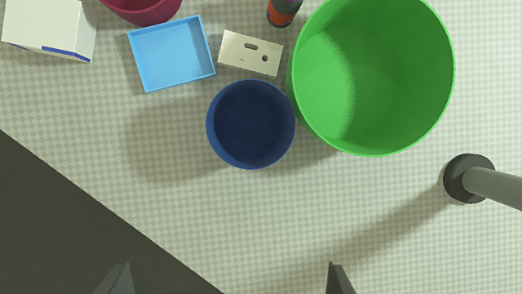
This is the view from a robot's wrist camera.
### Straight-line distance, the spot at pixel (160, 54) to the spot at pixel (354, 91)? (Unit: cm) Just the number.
32.8

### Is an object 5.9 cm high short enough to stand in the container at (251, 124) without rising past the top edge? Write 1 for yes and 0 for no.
1

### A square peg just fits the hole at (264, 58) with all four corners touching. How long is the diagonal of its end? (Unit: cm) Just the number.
1.0

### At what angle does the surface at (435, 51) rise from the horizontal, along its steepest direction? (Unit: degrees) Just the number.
87

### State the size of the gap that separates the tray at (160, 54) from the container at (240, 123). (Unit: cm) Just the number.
3.7

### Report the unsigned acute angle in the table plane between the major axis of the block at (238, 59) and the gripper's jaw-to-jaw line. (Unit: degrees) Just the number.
13

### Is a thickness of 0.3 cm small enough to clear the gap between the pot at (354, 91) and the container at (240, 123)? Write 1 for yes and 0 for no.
1

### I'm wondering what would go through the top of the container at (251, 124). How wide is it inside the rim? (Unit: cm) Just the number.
11.7

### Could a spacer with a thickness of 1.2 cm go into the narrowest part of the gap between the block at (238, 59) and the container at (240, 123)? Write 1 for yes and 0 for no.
1

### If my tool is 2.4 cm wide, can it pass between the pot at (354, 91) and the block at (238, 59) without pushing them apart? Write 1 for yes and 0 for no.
0

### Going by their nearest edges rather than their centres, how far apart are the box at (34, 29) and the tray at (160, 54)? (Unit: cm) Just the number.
5.2

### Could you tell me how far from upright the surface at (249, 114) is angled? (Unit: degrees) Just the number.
90

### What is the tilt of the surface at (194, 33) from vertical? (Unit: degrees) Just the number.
90

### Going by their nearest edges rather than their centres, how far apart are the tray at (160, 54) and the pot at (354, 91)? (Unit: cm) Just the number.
11.0

